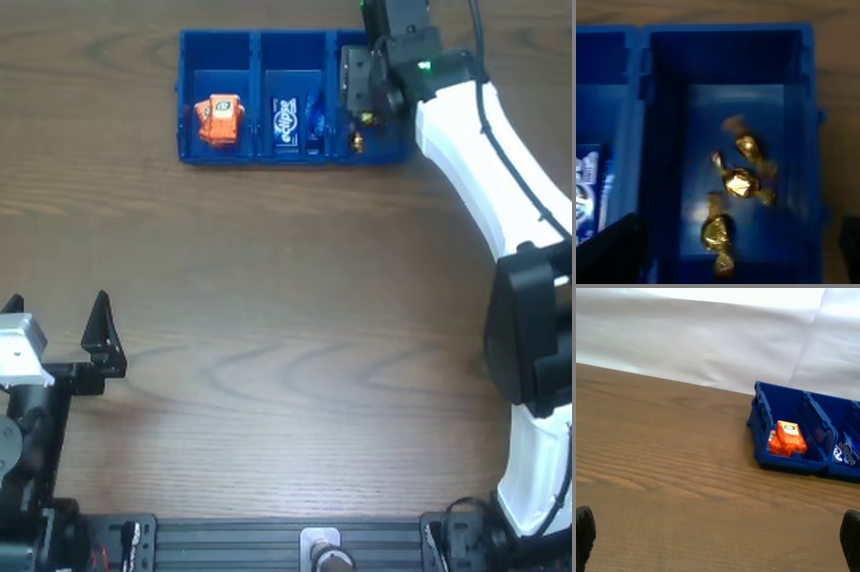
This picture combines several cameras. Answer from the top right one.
The left/right gap between the gripper fingers and the blue packet at (576,199) measures 13 cm to the left.
For the fingertips to be even with the blue packet at (576,199), the arm must advance 8 cm.
